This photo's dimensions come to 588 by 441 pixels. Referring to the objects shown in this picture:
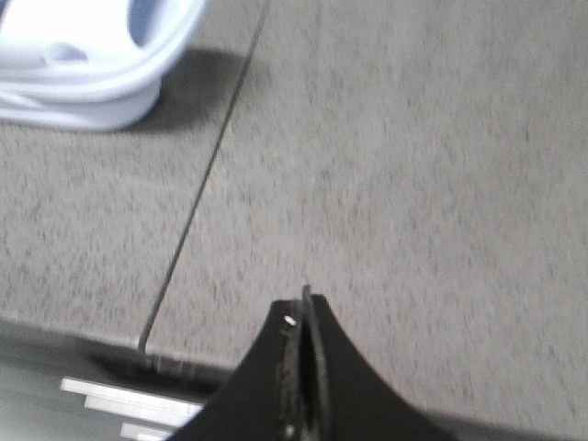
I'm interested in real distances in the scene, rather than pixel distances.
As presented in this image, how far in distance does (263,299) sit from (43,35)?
0.216 m

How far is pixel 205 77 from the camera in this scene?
1.275 ft

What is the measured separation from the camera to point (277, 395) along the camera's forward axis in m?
0.073

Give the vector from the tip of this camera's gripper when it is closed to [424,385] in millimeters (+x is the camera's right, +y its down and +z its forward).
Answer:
(70, 64, 132)

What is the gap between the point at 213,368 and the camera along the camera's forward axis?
25.5cm

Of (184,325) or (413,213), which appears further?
(413,213)

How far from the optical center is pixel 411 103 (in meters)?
0.382

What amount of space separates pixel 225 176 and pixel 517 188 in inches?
8.38

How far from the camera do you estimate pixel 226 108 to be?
36.9 centimetres

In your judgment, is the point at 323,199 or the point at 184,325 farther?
the point at 323,199

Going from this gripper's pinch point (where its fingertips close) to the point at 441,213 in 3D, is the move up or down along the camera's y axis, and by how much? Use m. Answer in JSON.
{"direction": "up", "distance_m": 0.029}

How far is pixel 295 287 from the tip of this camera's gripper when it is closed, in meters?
0.165

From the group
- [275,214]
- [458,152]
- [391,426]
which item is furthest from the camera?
[458,152]

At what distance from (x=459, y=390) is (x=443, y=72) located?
276mm

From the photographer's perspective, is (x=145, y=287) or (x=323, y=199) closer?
(x=145, y=287)

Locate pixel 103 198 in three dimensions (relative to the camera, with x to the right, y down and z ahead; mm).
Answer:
(-129, -7, 313)

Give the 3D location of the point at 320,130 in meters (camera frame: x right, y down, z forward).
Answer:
(0.023, -0.063, 0.359)

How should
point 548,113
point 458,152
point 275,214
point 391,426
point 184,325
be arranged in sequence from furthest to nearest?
point 548,113 → point 458,152 → point 275,214 → point 184,325 → point 391,426

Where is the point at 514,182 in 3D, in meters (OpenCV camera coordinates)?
(0.165, -0.020, 0.336)

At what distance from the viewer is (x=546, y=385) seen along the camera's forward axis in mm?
252

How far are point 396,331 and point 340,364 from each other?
0.646 feet

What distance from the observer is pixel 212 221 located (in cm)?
30.6

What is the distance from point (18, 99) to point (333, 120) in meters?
0.232

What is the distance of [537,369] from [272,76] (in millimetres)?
292

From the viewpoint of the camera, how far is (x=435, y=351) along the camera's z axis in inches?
10.23

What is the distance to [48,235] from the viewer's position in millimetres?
295

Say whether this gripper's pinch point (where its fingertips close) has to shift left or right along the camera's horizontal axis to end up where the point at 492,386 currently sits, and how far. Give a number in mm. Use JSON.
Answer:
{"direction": "right", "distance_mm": 108}
